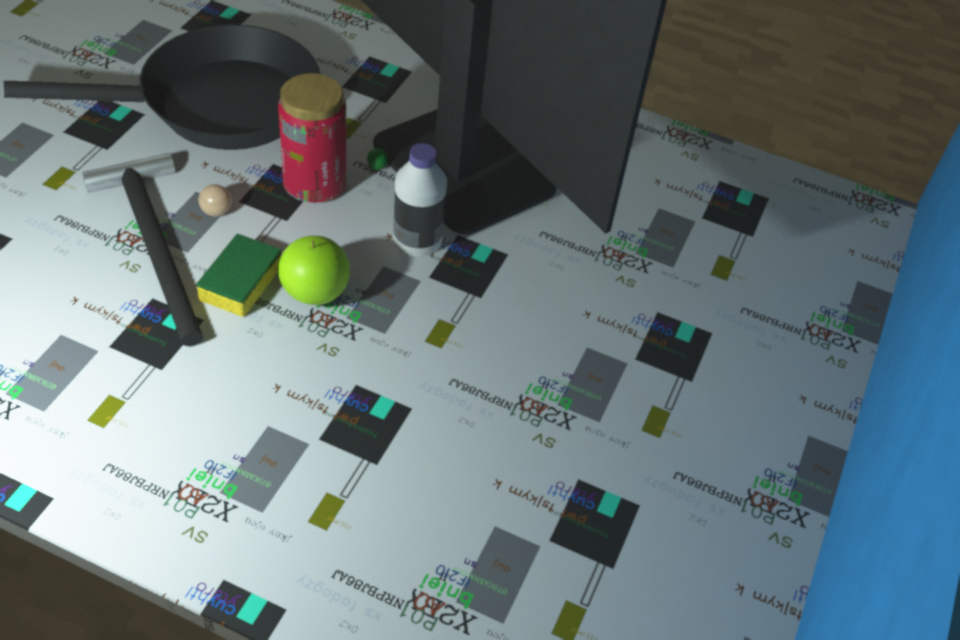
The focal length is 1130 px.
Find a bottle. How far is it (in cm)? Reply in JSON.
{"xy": [419, 203], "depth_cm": 133.6}
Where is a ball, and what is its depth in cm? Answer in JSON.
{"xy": [377, 159], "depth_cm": 148.1}
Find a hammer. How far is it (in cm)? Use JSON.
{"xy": [151, 233], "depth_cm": 135.8}
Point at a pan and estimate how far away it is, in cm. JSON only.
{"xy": [203, 84], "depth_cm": 157.8}
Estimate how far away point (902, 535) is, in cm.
81.6
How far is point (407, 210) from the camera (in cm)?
134.9
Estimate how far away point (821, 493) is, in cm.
122.8
